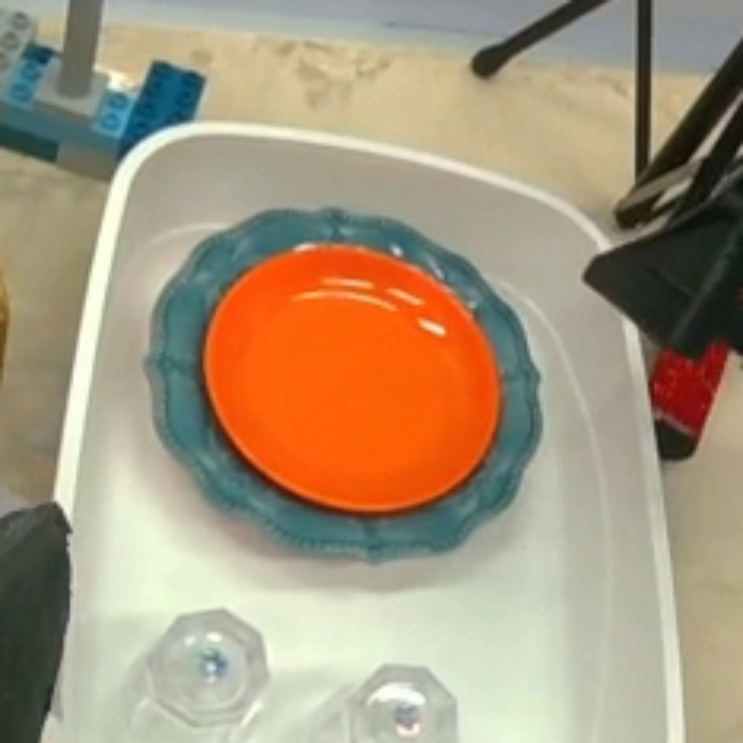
- How wide is the orange plate at 347,366 from the gripper's point of view?
- 0.151 metres
- I'm about to grab the teal scalloped plate at 376,538. How wide is it?
- 0.201 metres
- What's the camera depth reading for the orange plate at 347,366?
- 0.632 metres
- At what distance from the camera does the teal scalloped plate at 376,538 appear?
- 0.582 metres
